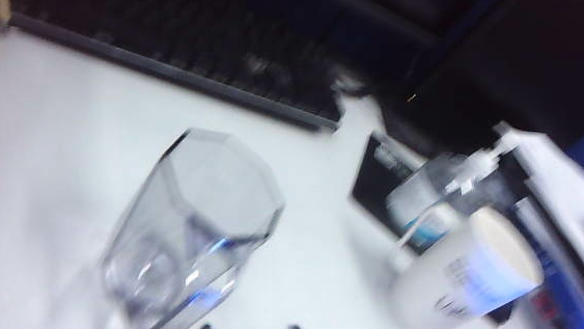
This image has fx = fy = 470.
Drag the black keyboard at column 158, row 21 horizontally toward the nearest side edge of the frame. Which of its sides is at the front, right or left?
left
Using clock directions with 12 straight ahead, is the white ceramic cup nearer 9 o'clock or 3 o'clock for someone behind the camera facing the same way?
3 o'clock
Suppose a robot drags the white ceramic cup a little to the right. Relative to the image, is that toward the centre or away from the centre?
away from the centre
